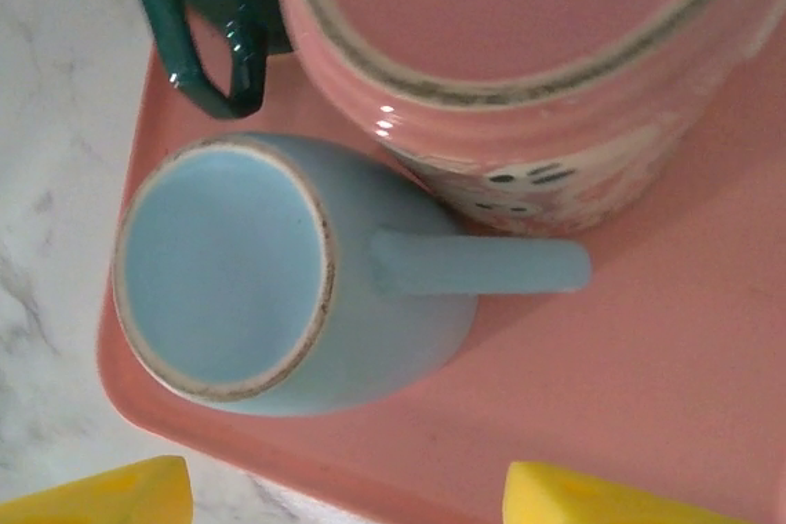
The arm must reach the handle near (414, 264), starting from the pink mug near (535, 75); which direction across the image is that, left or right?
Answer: Left
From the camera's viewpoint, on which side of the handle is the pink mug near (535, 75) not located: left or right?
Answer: Left
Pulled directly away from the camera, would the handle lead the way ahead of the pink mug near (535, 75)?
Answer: Yes
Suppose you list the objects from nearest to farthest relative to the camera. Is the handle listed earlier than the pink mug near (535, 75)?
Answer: No
